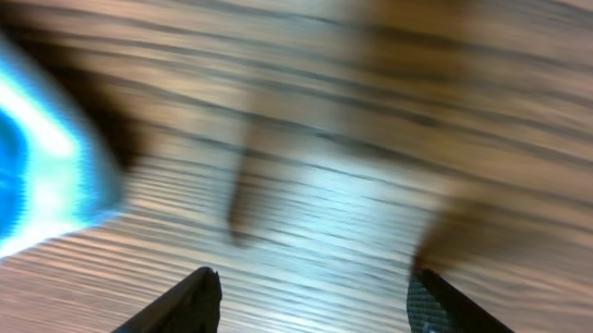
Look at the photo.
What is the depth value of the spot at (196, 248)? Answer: Approximately 11.1 cm.
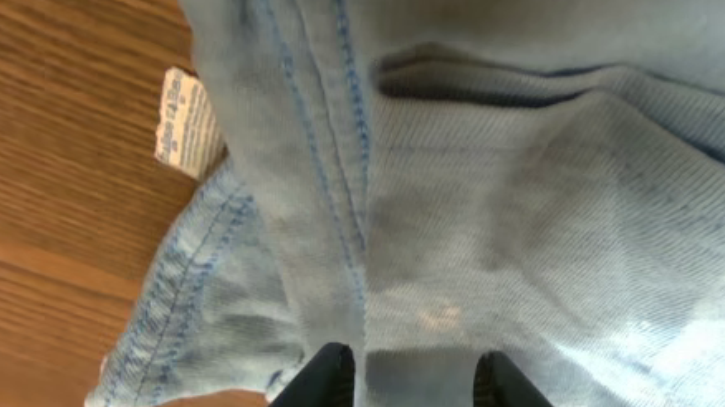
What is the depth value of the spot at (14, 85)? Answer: Approximately 12.3 cm.
